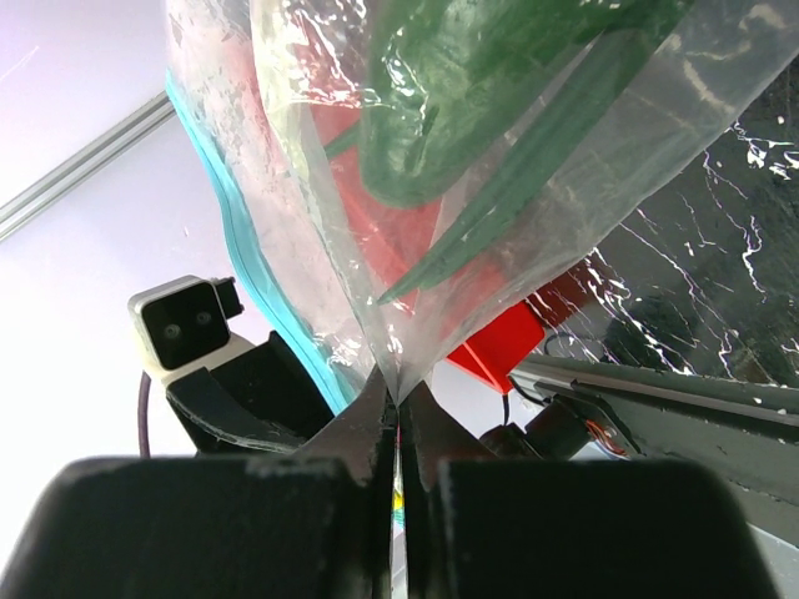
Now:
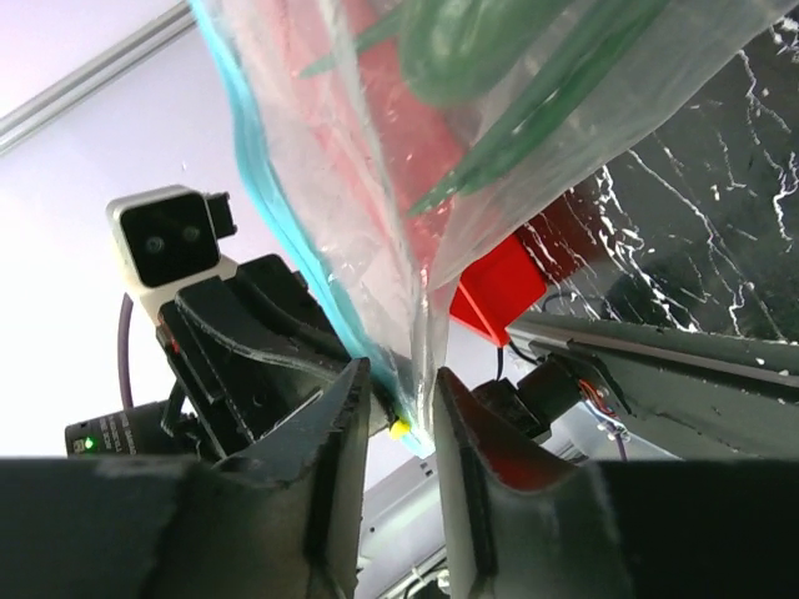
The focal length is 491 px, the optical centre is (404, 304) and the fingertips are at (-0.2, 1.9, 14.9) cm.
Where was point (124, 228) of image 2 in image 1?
[145, 320]
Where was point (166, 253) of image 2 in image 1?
[182, 338]
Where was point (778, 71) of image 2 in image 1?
[727, 147]
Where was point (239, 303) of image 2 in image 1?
[226, 393]
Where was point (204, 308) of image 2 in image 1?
[193, 401]
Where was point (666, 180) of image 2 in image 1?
[643, 237]
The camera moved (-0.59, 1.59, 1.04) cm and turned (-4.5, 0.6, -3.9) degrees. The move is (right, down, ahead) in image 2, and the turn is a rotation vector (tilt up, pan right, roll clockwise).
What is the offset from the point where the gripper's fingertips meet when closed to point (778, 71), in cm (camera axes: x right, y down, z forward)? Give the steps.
Match in image 1: (727, 147)
Lens distortion: small
Corrected for the turn = (727, 147) rotated by (4.5, -0.6, 3.9) degrees = (740, 128)
Shift in y = 128 - 71 = 57 px
Pixels from centre = 128 - 304 = -176 px
Depth = (focal length * move down - pixels from centre * move ahead) / shift = (491 * 1.59 - (-176) * 1.04) / 57 = (780.69 - (-183.04)) / 57 = 963.73 / 57 = 16.9 cm
Right of the camera ~ 13.1 cm
Down from the camera ~ -8.1 cm
From the fingertips = (right, down, depth) - fingertips = (13.1, -8.1, 16.9) - (-0.2, 1.9, 14.9) = (13.3, -10.0, 2.0) cm
Is that point where the fingertips would close? no
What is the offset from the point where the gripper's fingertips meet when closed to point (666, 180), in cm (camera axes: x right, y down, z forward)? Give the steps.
Match in image 1: (643, 237)
Lens distortion: small
Corrected for the turn = (643, 237) rotated by (4.5, -0.6, 3.9) degrees = (645, 214)
Shift in y = 214 - 180 = 34 px
Pixels from centre = 214 - 304 = -90 px
Depth = (focal length * move down - pixels from centre * move ahead) / shift = (491 * 1.59 - (-90) * 1.04) / 34 = (780.69 - (-93.6)) / 34 = 874.29 / 34 = 25.7 cm
Right of the camera ~ 13.9 cm
Down from the camera ~ -6.6 cm
From the fingertips = (right, down, depth) - fingertips = (13.9, -6.6, 25.7) - (-0.2, 1.9, 14.9) = (14.1, -8.5, 10.8) cm
Is that point where the fingertips would close? no
